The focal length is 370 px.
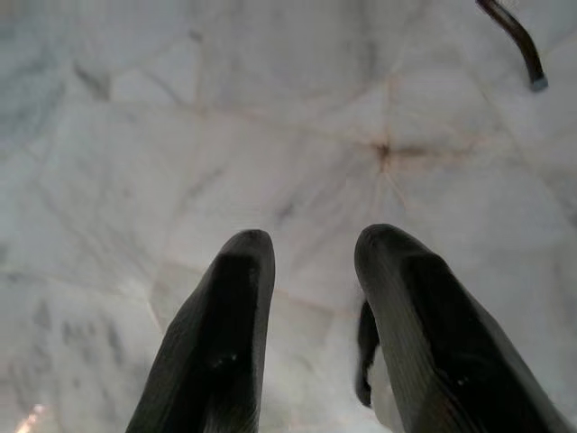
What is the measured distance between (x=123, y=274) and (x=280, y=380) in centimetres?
35.4

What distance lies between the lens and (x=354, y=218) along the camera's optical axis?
0.660 meters

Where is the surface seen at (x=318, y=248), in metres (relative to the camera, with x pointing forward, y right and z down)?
(0.656, 0.049, 0.058)

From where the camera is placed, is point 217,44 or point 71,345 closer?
point 71,345

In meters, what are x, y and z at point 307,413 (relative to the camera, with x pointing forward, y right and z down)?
(0.608, 0.028, 0.328)

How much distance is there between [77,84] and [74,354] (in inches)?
22.40

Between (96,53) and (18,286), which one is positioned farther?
(96,53)

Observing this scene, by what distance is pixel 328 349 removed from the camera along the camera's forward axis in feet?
2.040

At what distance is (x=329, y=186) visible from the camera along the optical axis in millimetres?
678

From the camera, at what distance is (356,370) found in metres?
0.610

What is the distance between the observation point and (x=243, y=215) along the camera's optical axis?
0.688 meters

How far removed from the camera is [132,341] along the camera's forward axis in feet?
2.181

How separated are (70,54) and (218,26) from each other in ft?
1.115

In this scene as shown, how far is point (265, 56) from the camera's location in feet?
2.582

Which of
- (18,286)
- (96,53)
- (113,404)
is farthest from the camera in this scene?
(96,53)

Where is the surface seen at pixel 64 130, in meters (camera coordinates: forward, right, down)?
(0.799, -0.495, -0.188)

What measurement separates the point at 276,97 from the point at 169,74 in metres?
0.242

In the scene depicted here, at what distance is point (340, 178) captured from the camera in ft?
2.229

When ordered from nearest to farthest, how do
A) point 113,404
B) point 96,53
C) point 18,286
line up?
point 113,404 → point 18,286 → point 96,53

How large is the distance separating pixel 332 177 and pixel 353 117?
0.424 ft

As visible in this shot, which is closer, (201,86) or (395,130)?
(395,130)

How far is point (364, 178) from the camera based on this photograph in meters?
0.674
